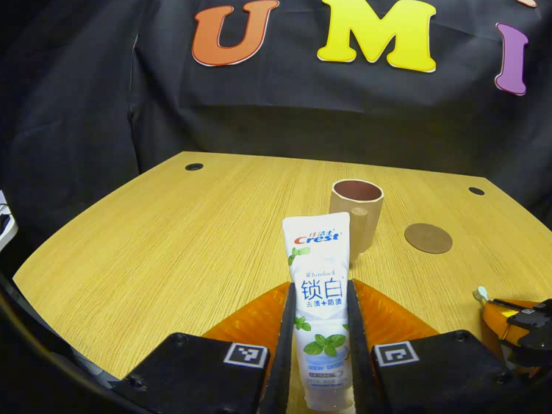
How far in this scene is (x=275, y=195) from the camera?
0.467 meters

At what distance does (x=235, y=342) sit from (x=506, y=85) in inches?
34.50

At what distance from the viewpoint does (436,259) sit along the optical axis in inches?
10.97

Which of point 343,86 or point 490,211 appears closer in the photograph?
point 490,211

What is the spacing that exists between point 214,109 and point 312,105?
30.1 cm

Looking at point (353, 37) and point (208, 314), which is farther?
point (353, 37)

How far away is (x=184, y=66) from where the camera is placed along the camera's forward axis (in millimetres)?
598

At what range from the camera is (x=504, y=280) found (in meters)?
0.209

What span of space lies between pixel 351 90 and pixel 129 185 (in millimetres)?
638

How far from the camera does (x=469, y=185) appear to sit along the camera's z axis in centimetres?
49.5

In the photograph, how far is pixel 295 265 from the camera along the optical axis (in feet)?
0.450

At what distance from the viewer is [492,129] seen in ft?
1.469

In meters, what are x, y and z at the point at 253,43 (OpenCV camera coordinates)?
(-0.097, -0.537, 0.533)

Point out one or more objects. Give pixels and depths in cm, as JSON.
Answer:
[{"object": "cup", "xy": [356, 212], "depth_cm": 25.0}, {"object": "toothpaste", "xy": [320, 302], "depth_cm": 12.5}]

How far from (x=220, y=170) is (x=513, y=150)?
0.916 m

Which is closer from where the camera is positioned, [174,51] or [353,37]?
[353,37]

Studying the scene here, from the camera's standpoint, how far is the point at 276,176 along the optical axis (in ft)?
1.807

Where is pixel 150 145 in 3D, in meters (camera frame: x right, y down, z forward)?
(-0.474, -0.240, 0.752)
